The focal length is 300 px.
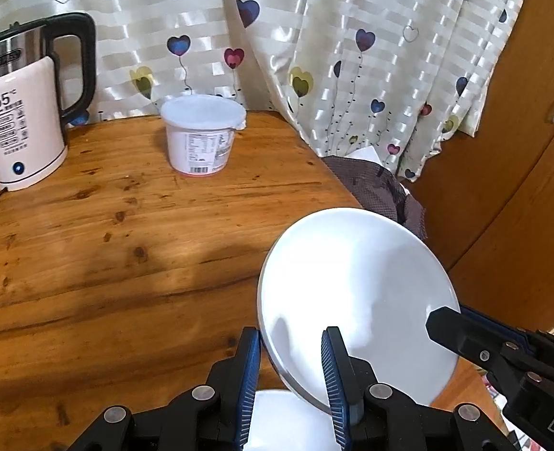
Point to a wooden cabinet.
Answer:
(550,130)

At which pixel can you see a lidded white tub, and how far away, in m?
(201, 134), 0.355 m

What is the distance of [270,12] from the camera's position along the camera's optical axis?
0.434 m

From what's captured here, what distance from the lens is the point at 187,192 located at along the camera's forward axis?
381 mm

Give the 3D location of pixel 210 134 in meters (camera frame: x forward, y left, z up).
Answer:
(0.359, 0.085, 0.117)

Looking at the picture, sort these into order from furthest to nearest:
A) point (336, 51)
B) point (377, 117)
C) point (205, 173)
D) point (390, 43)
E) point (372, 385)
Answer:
point (377, 117), point (390, 43), point (336, 51), point (205, 173), point (372, 385)

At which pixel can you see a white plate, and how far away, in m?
(357,285), 0.164 m

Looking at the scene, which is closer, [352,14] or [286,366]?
[286,366]

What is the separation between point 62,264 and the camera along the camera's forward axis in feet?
0.850

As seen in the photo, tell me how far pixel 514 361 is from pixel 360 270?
0.101m

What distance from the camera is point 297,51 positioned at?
0.589m

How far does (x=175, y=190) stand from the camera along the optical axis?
14.89 inches

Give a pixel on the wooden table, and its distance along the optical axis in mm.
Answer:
(75,275), 255 mm

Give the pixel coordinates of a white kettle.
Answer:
(22, 122)

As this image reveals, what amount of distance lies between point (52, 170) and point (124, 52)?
0.260 metres

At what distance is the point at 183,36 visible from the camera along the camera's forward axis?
0.477m

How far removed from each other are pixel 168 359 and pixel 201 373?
0.031 metres

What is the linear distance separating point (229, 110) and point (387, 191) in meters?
0.549

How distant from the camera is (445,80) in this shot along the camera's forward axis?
2.241 feet

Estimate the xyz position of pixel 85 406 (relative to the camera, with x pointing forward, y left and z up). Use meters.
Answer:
(0.171, 0.163, -0.143)

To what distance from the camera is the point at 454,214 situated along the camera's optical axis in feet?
2.886

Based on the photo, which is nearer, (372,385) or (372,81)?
(372,385)
